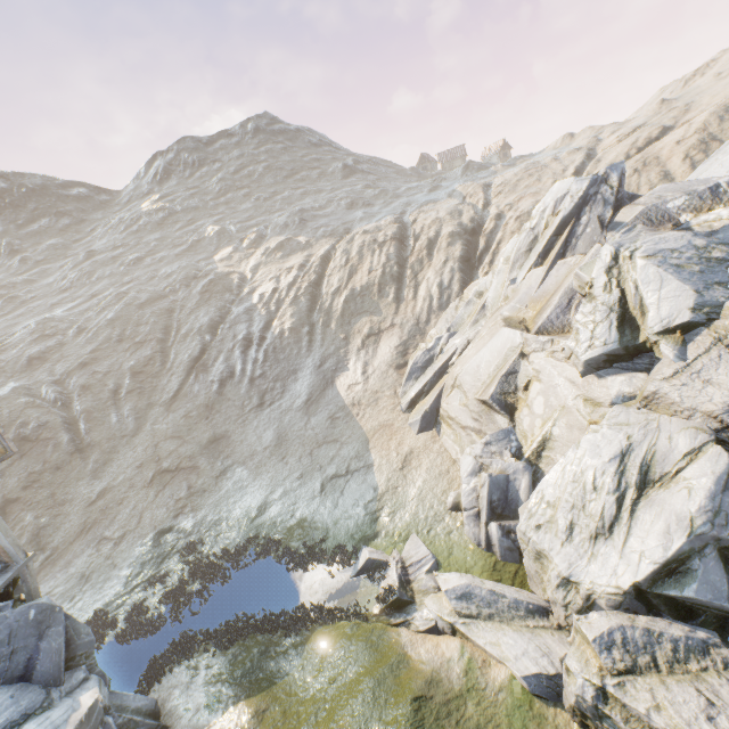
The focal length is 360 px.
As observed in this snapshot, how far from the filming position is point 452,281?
1204 inches

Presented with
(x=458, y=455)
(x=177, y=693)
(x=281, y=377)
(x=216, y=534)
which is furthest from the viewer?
(x=281, y=377)

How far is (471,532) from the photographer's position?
1499 centimetres

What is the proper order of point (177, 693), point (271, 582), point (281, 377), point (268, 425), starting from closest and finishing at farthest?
point (177, 693) → point (271, 582) → point (268, 425) → point (281, 377)

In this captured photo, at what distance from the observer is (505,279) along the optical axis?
23328mm

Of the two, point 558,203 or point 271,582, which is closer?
point 271,582

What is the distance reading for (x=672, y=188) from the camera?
50.8 feet

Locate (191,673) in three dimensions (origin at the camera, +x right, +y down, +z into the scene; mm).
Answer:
(-6292, 11275, 13289)

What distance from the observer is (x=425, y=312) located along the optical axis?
30109 millimetres

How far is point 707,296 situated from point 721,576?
7.98m

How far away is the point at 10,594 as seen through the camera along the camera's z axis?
11.3 meters

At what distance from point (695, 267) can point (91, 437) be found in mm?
38133

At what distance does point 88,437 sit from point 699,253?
127 ft

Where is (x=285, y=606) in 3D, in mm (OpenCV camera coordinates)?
(-3300, 10091, 15195)

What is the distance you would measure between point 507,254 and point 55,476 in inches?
1425

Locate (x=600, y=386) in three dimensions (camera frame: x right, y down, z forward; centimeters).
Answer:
(887, 83, 1368)

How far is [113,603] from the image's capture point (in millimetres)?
18203

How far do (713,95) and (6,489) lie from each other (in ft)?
212

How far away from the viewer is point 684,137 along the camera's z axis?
27.2m

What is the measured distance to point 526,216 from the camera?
31109mm

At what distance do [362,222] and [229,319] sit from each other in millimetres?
24818

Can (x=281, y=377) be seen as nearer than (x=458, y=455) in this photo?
No
